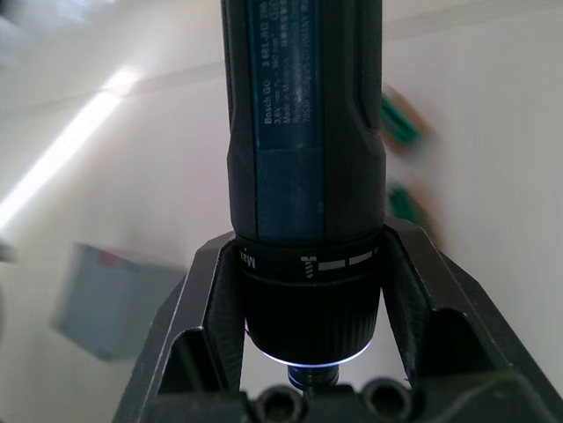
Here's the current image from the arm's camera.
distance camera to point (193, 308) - 2.5 inches
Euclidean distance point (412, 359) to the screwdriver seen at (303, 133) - 1.9 inches
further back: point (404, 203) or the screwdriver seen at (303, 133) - point (404, 203)
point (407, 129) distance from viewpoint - 7.6 inches
